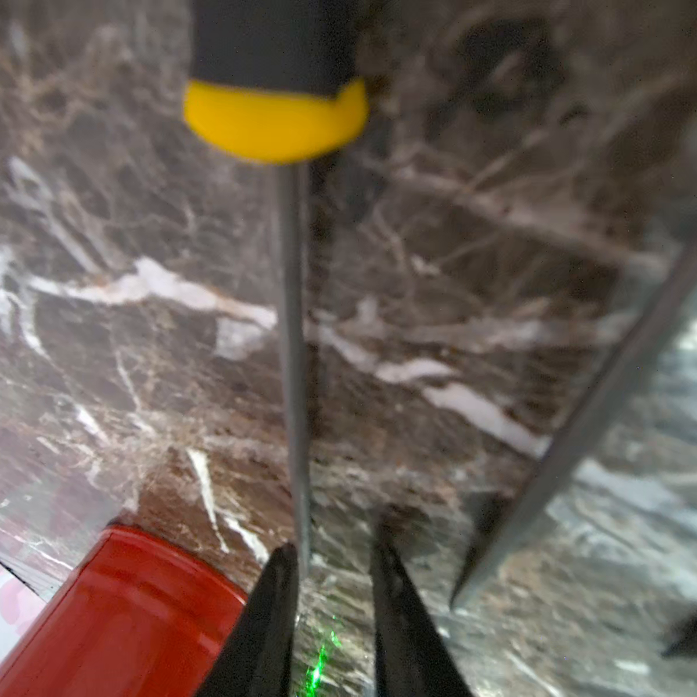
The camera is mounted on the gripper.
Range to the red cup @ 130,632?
about 5.2 in

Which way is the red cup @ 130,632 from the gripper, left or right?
left

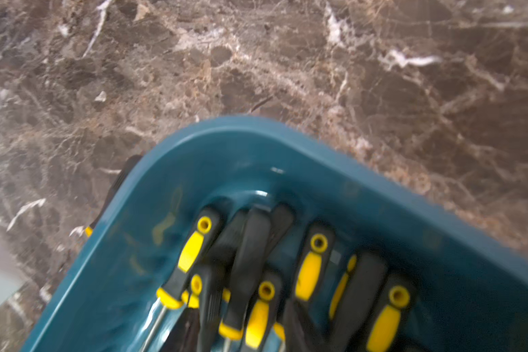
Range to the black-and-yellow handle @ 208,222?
about 5.3 in

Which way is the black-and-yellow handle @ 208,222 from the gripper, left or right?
left

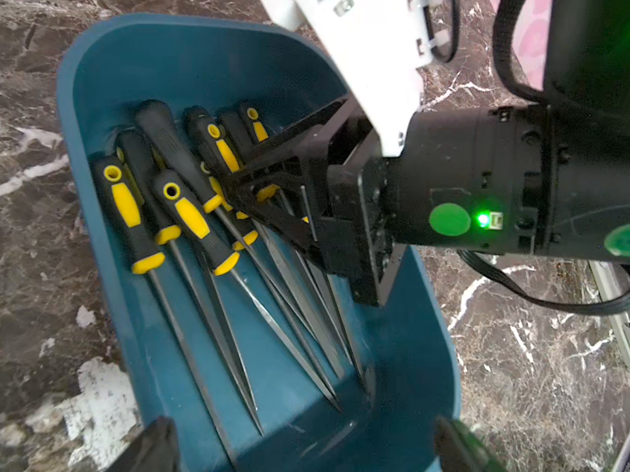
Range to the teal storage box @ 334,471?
about 7.9 in

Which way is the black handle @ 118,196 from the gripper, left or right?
left

